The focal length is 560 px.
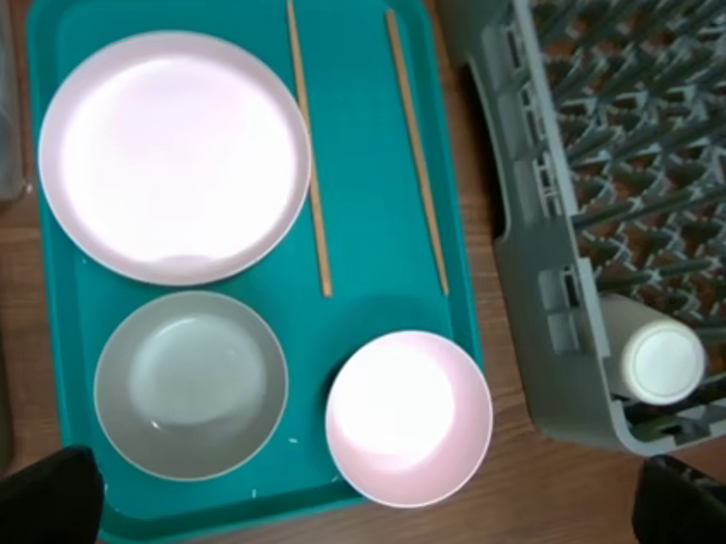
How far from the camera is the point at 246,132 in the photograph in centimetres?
42.6

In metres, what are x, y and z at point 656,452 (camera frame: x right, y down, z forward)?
(0.192, 0.118, 0.358)

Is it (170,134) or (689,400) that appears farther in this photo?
(689,400)

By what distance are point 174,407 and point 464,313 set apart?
0.226 m

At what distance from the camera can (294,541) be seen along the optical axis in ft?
1.324

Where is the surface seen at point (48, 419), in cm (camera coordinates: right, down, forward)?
(-21.5, 10.1, 38.1)

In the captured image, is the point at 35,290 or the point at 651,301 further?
the point at 651,301

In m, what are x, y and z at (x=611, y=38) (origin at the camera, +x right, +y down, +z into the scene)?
(0.227, -0.213, 0.504)

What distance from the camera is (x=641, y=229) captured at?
478 millimetres

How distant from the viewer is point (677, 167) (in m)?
0.490

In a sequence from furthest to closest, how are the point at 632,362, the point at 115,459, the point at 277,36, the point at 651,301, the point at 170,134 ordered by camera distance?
the point at 651,301 → the point at 277,36 → the point at 170,134 → the point at 115,459 → the point at 632,362

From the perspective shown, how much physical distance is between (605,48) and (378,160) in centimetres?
24.6

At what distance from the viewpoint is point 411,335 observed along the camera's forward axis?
1.275ft

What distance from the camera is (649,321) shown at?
0.360m

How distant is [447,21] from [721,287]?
1.089 feet

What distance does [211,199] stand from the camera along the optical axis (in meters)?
0.417

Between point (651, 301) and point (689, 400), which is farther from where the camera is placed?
point (651, 301)

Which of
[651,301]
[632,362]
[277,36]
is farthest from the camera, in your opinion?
[651,301]

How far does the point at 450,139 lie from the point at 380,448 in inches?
10.05

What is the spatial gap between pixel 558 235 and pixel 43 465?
0.354 m

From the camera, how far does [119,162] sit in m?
0.405

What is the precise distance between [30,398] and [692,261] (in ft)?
1.745

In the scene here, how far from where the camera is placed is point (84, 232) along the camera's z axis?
385 mm
